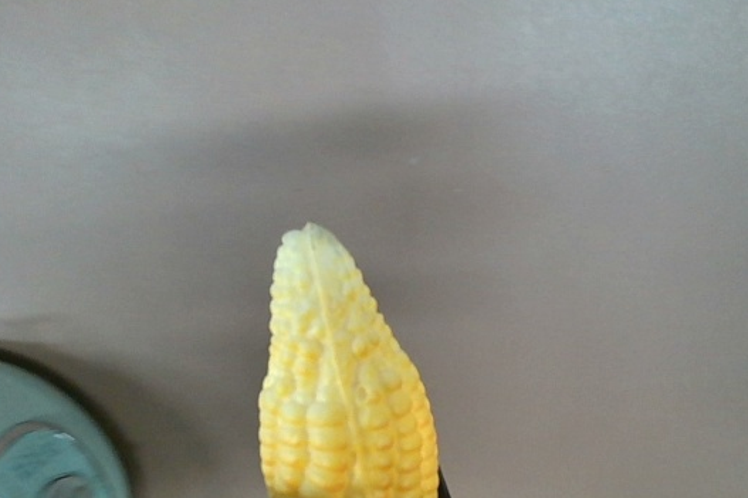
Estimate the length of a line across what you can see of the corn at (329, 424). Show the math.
Physical size ~ 3.9 cm
Edge pixels: (260, 424), (433, 424)
Size in the image = 433 - 260 = 173 px
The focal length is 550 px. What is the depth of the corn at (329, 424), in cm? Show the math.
Depth = focal length * physical size / size in the image = 550 * 3.9 / 173 = 12.4 cm
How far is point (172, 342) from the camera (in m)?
0.425
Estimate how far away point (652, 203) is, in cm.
33.8
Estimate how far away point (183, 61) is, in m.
0.347
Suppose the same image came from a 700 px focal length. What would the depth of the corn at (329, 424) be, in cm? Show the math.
Depth = focal length * physical size / size in the image = 700 * 3.9 / 173 = 15.8 cm
